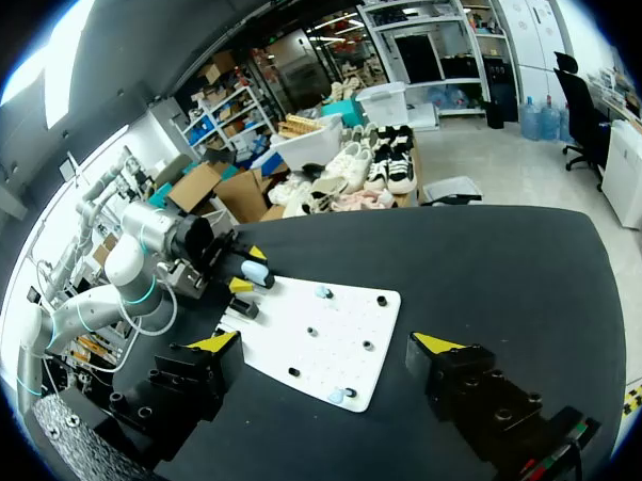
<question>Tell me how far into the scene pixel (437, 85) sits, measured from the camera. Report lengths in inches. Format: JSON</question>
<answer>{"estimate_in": 82.3}</answer>
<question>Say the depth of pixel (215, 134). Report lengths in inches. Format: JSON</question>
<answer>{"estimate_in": 151.1}</answer>
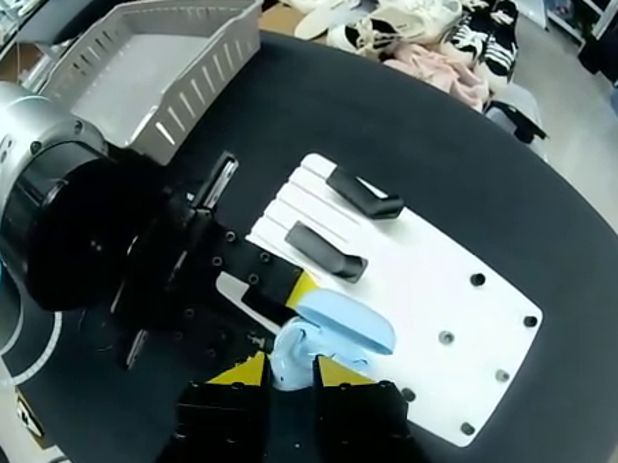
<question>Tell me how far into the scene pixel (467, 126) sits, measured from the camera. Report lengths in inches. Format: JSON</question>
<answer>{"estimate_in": 11.3}</answer>
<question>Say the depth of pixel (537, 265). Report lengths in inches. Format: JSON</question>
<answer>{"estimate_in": 9.5}</answer>
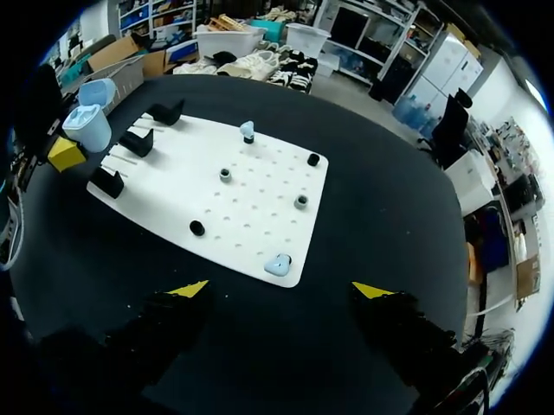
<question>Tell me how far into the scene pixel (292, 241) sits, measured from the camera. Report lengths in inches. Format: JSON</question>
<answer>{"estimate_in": 6.6}</answer>
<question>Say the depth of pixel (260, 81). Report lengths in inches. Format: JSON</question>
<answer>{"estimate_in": 11.5}</answer>
